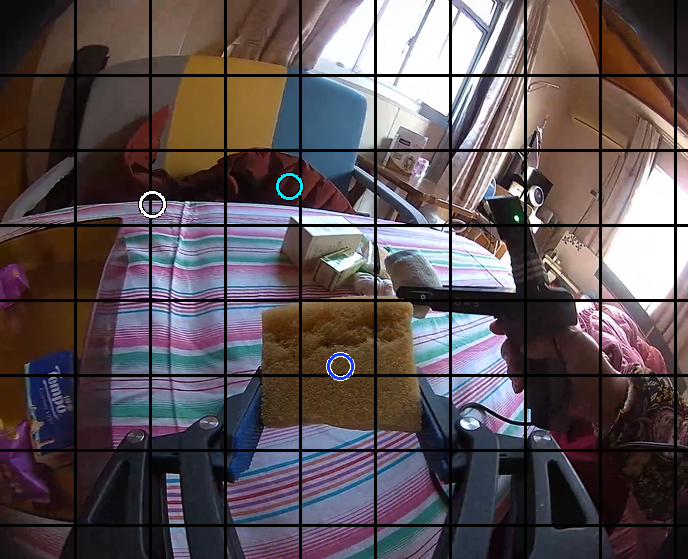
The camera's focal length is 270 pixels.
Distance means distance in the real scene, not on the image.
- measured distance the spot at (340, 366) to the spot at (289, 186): 580 millimeters
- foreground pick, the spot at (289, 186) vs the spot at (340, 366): the spot at (340, 366)
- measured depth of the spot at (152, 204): 331 millimeters
